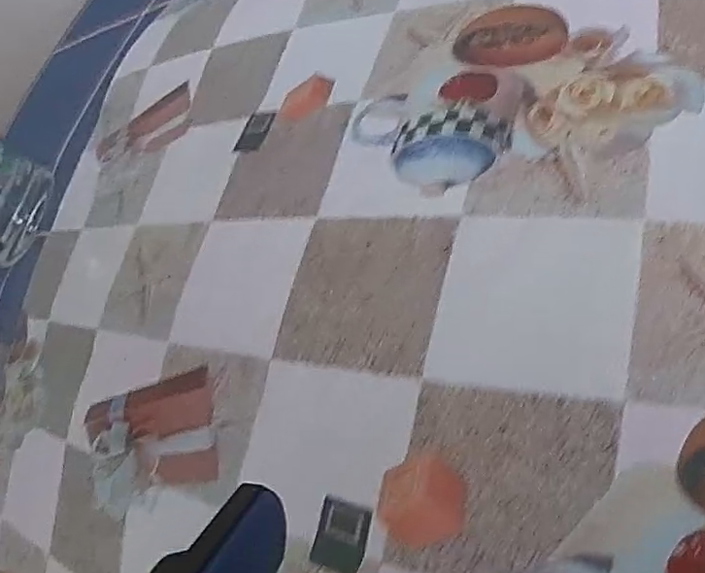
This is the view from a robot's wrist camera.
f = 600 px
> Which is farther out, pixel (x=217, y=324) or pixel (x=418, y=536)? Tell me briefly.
Probably pixel (x=217, y=324).
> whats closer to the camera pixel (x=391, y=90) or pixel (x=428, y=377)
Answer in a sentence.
Pretty sure it's pixel (x=428, y=377).
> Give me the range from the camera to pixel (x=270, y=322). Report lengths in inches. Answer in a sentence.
Its depth is about 9.4 inches.
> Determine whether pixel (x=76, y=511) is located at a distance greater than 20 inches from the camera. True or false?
false
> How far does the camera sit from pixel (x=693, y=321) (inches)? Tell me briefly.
About 6.1 inches from the camera.
